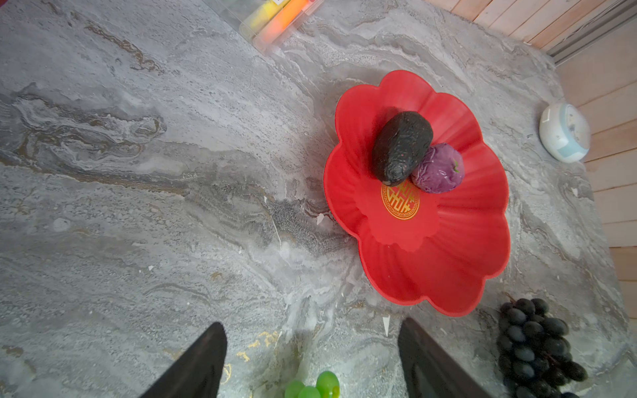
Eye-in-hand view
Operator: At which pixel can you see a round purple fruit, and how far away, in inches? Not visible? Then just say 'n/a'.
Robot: column 438, row 168, 9.8 inches
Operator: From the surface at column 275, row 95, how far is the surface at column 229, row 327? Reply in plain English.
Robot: That's roughly 9.0 inches.
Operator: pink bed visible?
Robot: no
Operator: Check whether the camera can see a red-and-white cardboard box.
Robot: no
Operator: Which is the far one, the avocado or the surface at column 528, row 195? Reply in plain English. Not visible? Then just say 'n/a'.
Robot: The surface at column 528, row 195 is deeper.
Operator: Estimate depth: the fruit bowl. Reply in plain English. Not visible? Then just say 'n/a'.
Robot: The fruit bowl sits about 9.3 inches away.
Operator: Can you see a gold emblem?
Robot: yes
